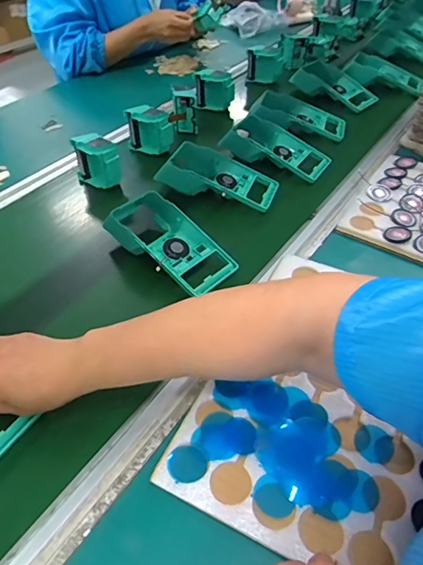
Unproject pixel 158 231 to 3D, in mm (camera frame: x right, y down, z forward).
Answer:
(-80, -75, 660)

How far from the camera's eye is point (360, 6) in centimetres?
150.4

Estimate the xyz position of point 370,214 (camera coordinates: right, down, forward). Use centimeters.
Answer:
(23.8, -10.2, 66.1)

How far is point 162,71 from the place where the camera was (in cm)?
116.9

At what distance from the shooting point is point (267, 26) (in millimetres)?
1373

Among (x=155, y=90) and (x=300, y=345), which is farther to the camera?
(x=155, y=90)

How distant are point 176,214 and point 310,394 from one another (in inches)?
12.55

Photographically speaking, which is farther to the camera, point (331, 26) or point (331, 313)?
point (331, 26)

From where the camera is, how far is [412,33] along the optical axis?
4.238ft

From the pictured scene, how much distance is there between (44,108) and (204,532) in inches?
42.26

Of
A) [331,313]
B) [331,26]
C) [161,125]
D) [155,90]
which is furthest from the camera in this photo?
[331,26]

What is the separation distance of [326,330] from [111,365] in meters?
0.186

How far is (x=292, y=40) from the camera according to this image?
1.160 metres

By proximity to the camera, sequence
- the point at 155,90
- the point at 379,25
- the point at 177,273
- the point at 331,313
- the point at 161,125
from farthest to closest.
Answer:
the point at 379,25 → the point at 155,90 → the point at 161,125 → the point at 177,273 → the point at 331,313

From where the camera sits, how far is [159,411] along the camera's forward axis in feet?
1.426

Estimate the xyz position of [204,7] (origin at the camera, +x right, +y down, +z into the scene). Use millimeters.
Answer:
(-18, -713, 1143)

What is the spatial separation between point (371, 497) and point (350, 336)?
150mm

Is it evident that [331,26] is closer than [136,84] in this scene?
No

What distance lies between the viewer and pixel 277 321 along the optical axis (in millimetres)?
354

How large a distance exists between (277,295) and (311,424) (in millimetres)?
138

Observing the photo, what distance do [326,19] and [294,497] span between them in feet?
4.517

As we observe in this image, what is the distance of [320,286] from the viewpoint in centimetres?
35.6

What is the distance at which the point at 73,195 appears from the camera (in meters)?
0.798
